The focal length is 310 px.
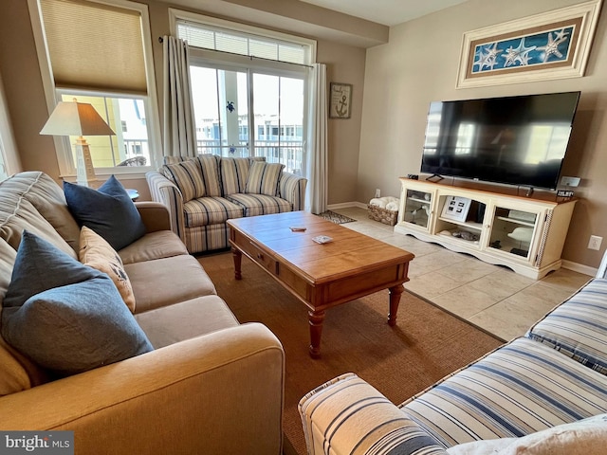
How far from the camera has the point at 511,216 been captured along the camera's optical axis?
2.88 meters

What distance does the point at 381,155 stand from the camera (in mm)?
4656

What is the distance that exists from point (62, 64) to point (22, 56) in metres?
0.28

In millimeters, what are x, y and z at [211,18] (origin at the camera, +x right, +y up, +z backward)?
(-1026, 2321, -3424)

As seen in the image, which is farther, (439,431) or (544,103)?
(544,103)

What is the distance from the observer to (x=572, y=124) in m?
2.52

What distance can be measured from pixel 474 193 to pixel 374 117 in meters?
2.21

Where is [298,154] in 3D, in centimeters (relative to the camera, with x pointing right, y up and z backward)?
(-8, 109, -465)

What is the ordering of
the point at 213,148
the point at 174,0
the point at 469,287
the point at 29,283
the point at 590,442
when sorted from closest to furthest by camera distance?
the point at 590,442
the point at 29,283
the point at 469,287
the point at 174,0
the point at 213,148

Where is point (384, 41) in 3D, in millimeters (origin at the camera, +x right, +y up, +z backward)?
(1111, 2553, -4227)

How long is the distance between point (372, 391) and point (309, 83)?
4380mm

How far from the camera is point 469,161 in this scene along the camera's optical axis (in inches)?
128

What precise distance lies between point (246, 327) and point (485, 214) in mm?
2883

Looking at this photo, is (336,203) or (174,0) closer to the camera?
(174,0)

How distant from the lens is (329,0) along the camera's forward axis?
346 centimetres

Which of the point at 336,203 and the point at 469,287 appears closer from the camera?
the point at 469,287

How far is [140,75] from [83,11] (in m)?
0.64

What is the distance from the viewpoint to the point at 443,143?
3457mm

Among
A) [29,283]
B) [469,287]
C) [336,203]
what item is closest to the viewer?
[29,283]

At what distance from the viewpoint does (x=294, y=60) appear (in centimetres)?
421

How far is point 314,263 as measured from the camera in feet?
5.52

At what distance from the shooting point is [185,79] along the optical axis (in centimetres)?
335

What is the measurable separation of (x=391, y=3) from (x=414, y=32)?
1.97 ft
